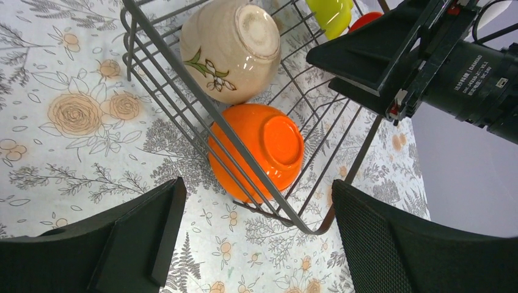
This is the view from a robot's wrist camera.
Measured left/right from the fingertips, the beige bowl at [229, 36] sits 3 cm to the left.
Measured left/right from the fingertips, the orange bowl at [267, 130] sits 1 cm to the right.
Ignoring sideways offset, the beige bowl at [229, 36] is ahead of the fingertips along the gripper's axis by 16 cm.
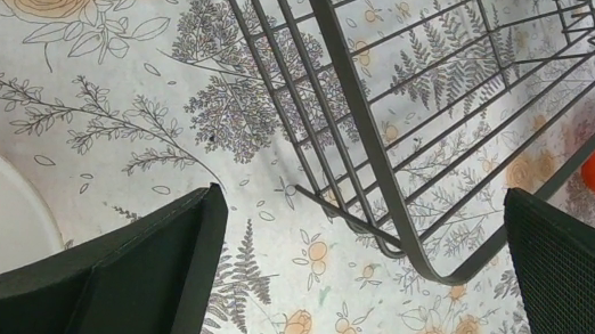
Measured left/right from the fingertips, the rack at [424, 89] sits 4 cm to the right.
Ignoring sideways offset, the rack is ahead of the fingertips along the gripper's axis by 17 cm.
